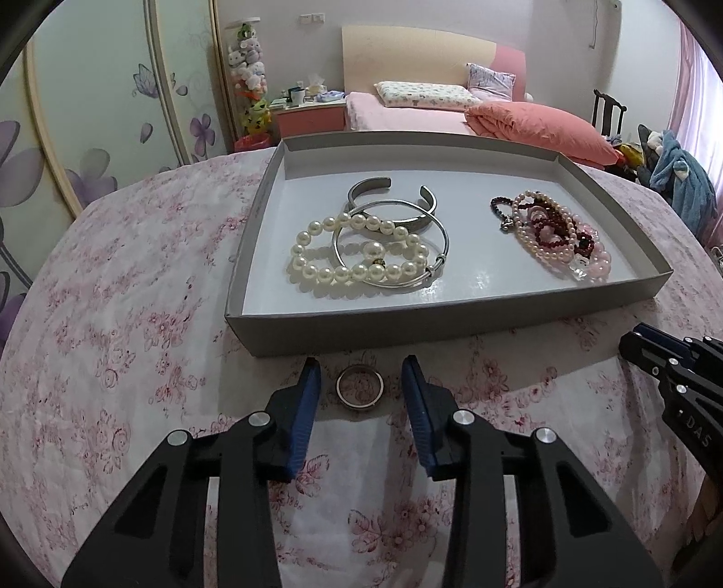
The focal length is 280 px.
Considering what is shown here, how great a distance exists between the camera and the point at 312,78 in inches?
61.54

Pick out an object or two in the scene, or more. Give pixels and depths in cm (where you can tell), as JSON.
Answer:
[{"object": "pink floral cloth", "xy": [111, 327]}, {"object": "grey tray", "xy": [408, 325], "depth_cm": 11.9}, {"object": "silver ring", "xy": [359, 389]}, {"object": "pearl bracelet", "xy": [357, 256]}]

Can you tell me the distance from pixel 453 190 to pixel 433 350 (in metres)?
0.159

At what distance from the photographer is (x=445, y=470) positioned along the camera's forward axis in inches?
2.40

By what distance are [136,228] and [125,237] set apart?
0.052 ft

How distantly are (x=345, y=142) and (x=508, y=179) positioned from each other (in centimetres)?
17.2

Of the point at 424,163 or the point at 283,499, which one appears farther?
the point at 424,163

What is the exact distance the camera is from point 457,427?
71 millimetres

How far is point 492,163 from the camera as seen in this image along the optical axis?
0.261 meters

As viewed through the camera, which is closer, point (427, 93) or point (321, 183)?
point (321, 183)

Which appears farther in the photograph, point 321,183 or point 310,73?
point 310,73

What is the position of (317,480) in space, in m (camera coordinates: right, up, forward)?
(-0.018, -0.076, 0.096)

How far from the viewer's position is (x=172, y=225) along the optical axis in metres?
0.212

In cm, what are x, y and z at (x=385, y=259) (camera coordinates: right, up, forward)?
(1.5, 2.2, 17.4)

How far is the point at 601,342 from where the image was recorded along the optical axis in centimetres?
13.0

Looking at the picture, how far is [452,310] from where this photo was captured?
0.113 m

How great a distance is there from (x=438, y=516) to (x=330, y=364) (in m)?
0.087

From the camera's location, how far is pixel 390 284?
0.157 meters
